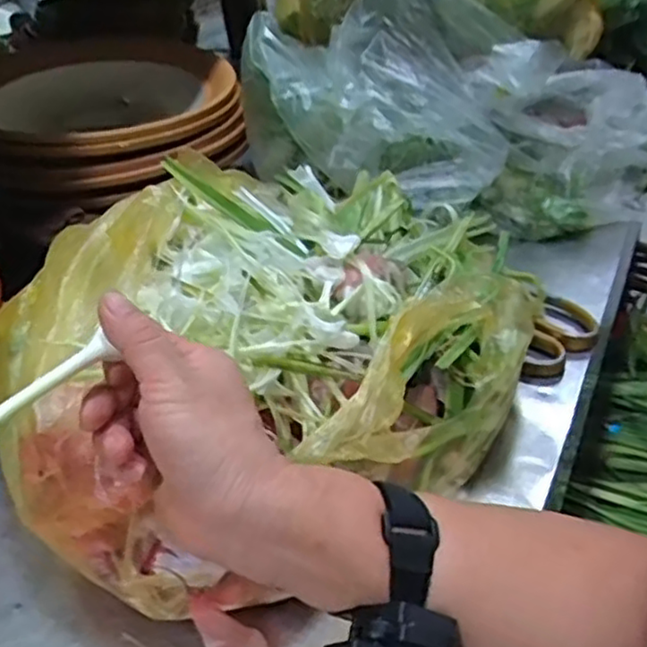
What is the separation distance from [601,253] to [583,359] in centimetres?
20.4

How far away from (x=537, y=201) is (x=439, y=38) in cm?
18.4

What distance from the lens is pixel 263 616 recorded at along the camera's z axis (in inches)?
15.63

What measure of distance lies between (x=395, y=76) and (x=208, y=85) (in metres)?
0.348

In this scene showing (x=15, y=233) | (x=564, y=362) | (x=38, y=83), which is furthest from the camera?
(x=38, y=83)

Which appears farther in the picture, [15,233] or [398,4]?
[15,233]

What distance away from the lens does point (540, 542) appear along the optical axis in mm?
344

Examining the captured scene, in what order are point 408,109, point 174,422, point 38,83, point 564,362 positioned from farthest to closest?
point 38,83, point 408,109, point 564,362, point 174,422

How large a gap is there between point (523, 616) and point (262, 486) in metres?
0.135

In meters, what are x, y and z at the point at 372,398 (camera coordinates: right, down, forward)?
(0.026, 0.040, 0.373)

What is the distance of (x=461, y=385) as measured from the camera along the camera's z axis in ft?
1.466

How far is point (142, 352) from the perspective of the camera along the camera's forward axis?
31.9 cm

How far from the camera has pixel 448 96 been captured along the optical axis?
659mm

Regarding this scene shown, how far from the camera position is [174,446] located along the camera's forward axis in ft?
0.994

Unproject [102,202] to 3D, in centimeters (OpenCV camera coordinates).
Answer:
(-23.1, -12.7, 74.6)

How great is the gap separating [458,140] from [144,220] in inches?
11.98

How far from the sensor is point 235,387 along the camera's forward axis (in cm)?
33.6

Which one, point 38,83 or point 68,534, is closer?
point 68,534

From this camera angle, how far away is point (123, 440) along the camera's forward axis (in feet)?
1.079

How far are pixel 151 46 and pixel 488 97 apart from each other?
2.223 ft

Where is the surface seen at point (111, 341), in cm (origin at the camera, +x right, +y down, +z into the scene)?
(-9.7, 0.8, 32.5)

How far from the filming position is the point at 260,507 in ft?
1.001
